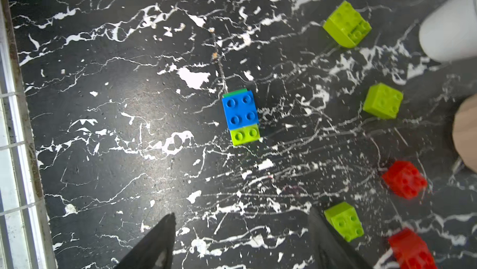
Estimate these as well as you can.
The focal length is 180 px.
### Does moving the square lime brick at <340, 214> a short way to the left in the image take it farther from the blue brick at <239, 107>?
No.

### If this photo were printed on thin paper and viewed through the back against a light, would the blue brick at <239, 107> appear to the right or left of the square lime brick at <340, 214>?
Right.

